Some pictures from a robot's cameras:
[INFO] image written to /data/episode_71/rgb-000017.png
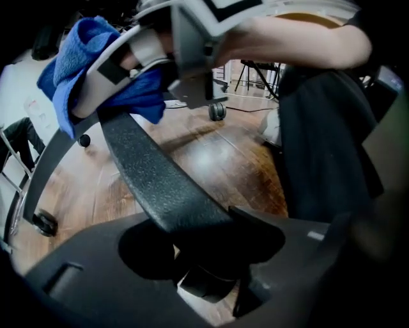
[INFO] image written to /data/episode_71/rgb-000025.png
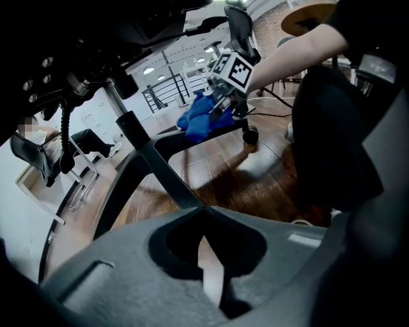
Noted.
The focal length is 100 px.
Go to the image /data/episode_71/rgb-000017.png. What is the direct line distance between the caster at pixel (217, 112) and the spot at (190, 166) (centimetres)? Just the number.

22.5

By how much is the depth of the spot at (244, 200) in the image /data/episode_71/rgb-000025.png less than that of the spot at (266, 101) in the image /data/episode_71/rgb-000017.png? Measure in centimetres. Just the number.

46.2

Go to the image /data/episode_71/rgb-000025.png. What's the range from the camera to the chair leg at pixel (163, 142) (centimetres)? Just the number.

22.9

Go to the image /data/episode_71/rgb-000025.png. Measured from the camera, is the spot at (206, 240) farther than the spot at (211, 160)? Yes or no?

No.

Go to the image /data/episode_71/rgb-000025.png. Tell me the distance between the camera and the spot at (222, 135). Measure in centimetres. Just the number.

46.2

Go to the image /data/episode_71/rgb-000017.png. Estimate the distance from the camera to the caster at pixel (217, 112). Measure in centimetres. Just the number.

30.7

